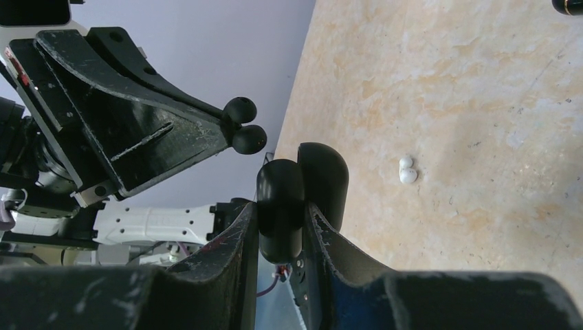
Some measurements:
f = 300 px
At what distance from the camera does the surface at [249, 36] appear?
690 mm from the camera.
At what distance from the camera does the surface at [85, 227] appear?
474 mm from the camera.
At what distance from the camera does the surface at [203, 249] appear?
87 mm from the camera.
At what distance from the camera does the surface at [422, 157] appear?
298 mm from the camera.
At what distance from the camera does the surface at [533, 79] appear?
210 mm from the camera.
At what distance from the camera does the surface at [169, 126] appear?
156 mm from the camera.
